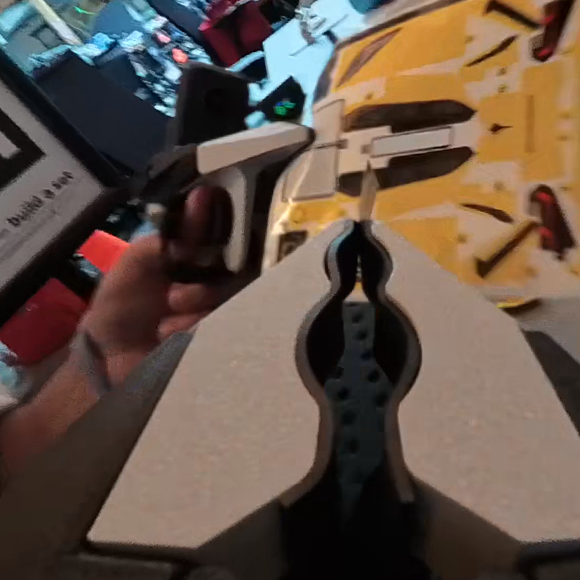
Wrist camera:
Between point (281,412) and point (299,166), which is at greater depth?
point (299,166)
please estimate depth for point (43,340)
Use cm. No need to be exact.
324
the depth at point (528,244), in cm? No need to be exact.
15
Does point (423,245) appear closer to the camera than point (259,94) in this picture?
yep
